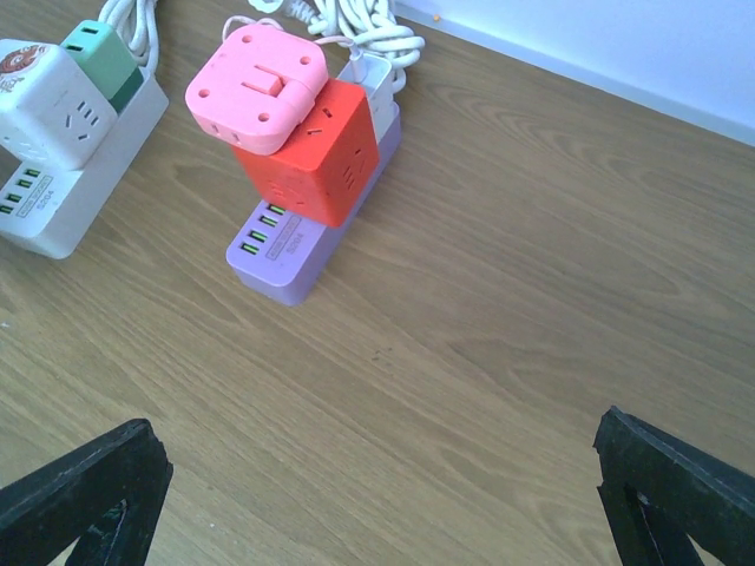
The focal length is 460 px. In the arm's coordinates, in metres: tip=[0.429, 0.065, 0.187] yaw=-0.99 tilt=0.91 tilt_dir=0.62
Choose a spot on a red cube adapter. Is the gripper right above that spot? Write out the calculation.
Red cube adapter: at (315, 177)
Spot straight below the gripper: (399, 482)
Error right in the picture ≈ -0.038 m
Error up in the picture ≈ 0.140 m
Picture right, in the arm's axes = (cos(yaw), sin(yaw)) = (cos(-0.99), sin(-0.99)) = (0.549, -0.836)
Picture up, in the arm's axes = (-sin(yaw), cos(yaw)) = (0.836, 0.549)
Move = error right × picture right + error up × picture up = -0.038 × (0.549, -0.836) + 0.140 × (0.836, 0.549) = (0.096, 0.109) m
New position = tip + move = (0.429, 0.065) + (0.096, 0.109) = (0.525, 0.174) m
Distance to move = √(0.096² + 0.109²) = 0.145 m
Lined up (within 0.02 m)? 0.145 ≥ 0.02, so no
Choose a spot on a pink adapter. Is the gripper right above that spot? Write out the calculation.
Pink adapter: at (266, 71)
Spot straight below the gripper: (399, 482)
Error right in the picture ≈ -0.062 m
Error up in the picture ≈ 0.189 m
Picture right, in the arm's axes = (cos(yaw), sin(yaw)) = (cos(-0.99), sin(-0.99)) = (0.549, -0.836)
Picture up, in the arm's axes = (-sin(yaw), cos(yaw)) = (0.836, 0.549)
Move = error right × picture right + error up × picture up = -0.062 × (0.549, -0.836) + 0.189 × (0.836, 0.549) = (0.124, 0.156) m
New position = tip + move = (0.429, 0.065) + (0.124, 0.156) = (0.553, 0.221) m
Distance to move = √(0.124² + 0.156²) = 0.199 m
Lined up (within 0.02 m)? 0.199 ≥ 0.02, so no
